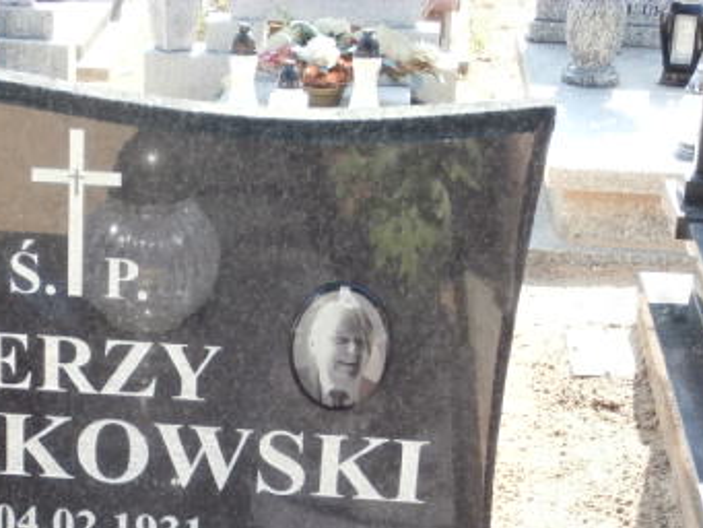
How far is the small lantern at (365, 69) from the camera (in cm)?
495.0
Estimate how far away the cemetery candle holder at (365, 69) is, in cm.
495.0
